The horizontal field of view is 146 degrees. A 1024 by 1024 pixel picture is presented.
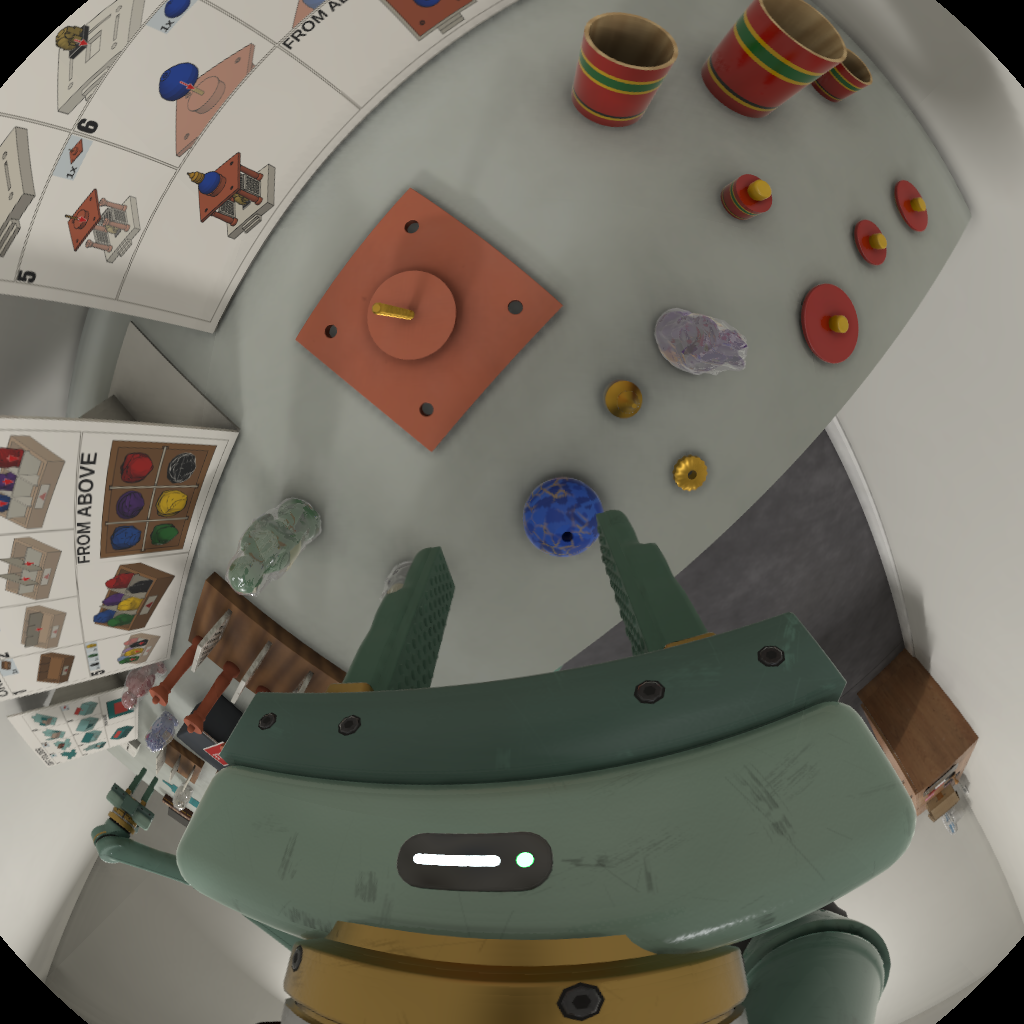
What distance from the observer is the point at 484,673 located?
37.7cm

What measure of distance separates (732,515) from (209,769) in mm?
1078

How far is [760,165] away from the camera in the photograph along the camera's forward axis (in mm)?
180

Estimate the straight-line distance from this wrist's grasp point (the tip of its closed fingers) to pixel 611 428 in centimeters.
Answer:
15.9

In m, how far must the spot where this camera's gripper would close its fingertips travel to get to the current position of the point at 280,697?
0.102

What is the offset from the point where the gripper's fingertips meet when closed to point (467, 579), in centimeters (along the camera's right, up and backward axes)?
(-4.1, -4.1, -17.9)

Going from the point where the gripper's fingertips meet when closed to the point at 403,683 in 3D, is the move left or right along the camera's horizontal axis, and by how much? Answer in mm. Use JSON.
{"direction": "left", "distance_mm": 31}

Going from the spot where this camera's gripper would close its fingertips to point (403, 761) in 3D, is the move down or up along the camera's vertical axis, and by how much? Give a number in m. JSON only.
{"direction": "down", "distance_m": 0.022}

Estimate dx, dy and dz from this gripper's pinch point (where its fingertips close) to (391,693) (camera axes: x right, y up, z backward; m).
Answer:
(-0.026, -0.018, 0.086)

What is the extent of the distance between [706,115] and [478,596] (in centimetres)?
44.2

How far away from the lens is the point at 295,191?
0.196 metres

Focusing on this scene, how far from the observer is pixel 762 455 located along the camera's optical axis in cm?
27.8

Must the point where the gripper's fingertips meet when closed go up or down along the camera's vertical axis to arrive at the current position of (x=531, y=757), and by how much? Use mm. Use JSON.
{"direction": "down", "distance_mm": 18}

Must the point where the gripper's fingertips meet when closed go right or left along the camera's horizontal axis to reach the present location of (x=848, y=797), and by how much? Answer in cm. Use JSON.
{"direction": "right", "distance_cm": 3.5}

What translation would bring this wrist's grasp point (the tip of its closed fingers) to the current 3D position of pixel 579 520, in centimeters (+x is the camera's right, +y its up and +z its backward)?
(4.0, 1.0, -10.9)

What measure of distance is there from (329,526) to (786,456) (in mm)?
389

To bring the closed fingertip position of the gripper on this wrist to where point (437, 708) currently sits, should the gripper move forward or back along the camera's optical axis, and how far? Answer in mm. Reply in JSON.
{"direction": "back", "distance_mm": 92}

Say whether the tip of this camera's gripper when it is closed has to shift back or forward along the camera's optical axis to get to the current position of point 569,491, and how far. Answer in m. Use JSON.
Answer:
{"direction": "forward", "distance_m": 0.116}

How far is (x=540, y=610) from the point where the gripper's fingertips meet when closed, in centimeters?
20.4

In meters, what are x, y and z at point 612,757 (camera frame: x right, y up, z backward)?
(0.013, -0.032, -0.045)
